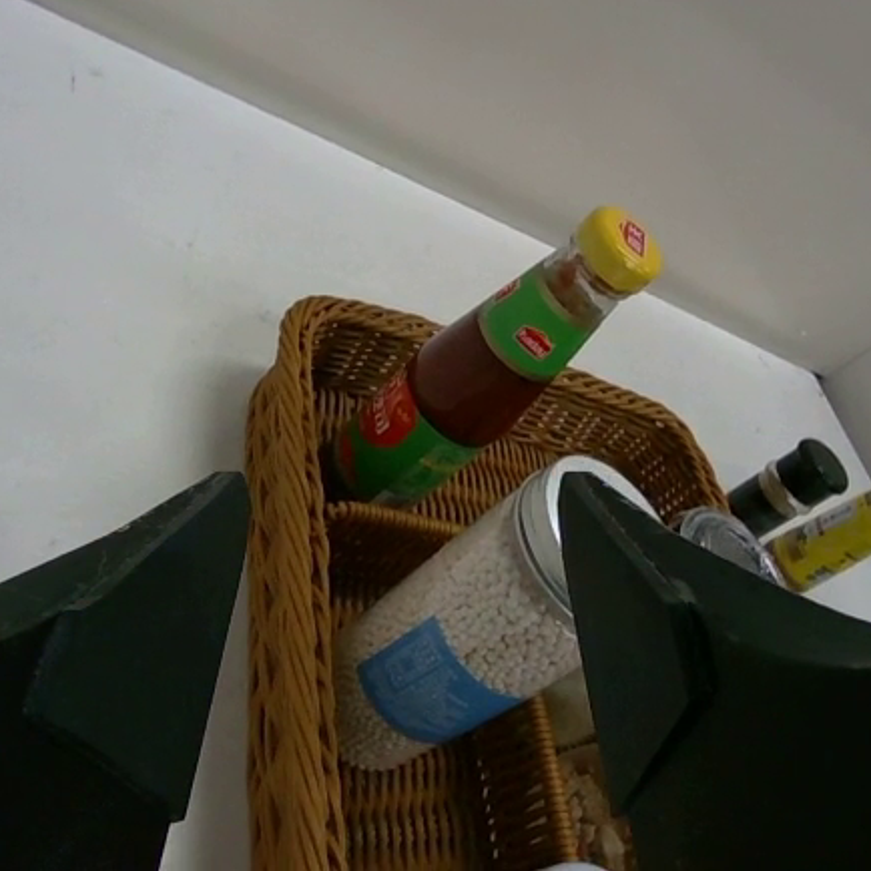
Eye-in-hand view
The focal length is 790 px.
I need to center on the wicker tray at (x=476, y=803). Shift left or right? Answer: Right
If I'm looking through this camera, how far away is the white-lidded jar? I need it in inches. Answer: 9.6 inches
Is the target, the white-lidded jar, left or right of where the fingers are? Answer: Right
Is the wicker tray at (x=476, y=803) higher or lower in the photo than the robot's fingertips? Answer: Lower
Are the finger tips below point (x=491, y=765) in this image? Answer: No
